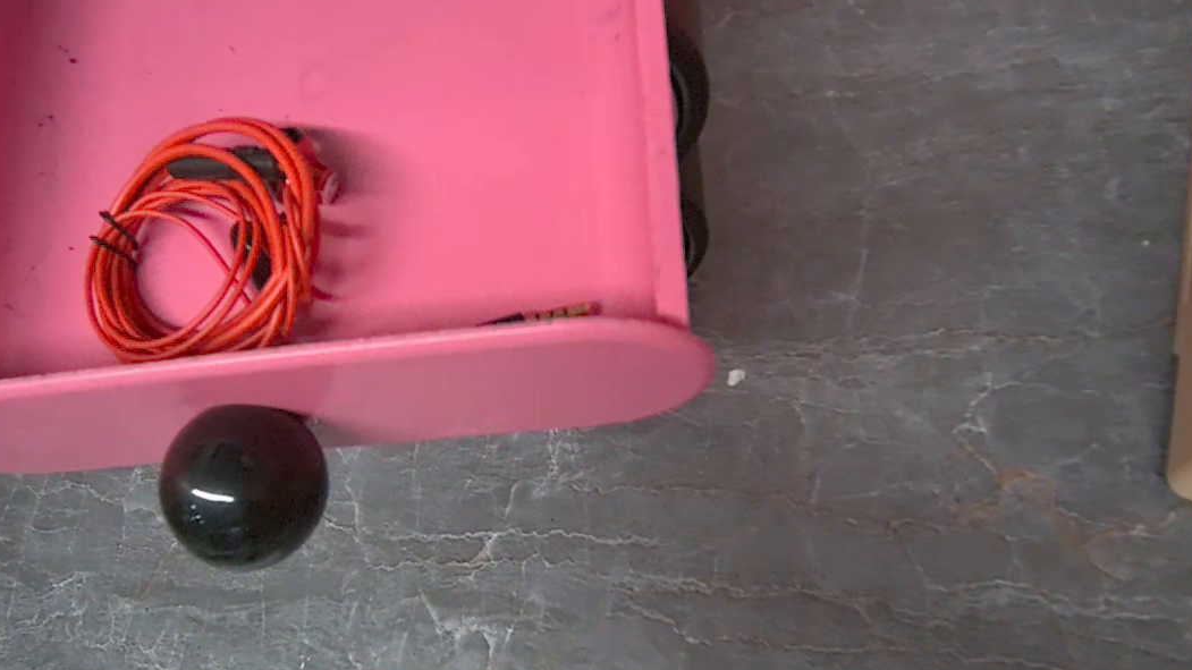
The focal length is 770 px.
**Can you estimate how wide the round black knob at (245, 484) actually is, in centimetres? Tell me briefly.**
Measured across, the round black knob at (245, 484) comes to 3 centimetres.

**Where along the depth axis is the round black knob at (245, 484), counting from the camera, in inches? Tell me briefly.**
Along the camera's viewing axis, the round black knob at (245, 484) is 5 inches out.

